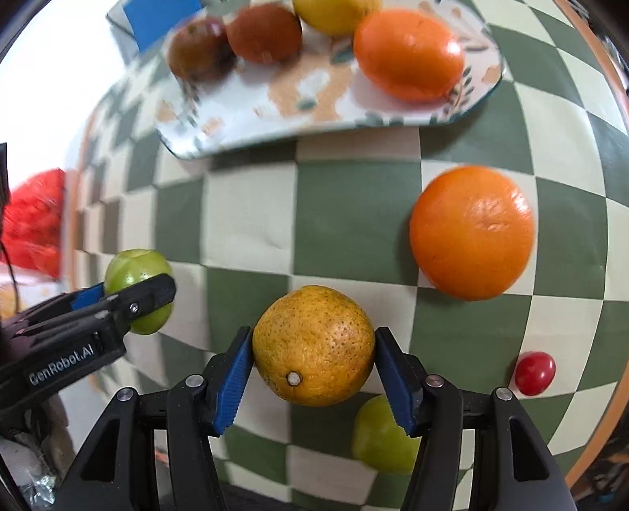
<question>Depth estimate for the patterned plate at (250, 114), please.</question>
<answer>0.160 m or so.</answer>
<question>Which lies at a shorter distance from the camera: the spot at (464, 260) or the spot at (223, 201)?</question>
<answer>The spot at (464, 260) sits closer.</answer>
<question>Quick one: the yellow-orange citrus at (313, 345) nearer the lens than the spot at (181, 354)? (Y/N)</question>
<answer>Y</answer>
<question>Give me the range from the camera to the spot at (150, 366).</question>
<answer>Maybe 0.230 m.</answer>
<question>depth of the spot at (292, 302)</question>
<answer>0.097 m, roughly.</answer>
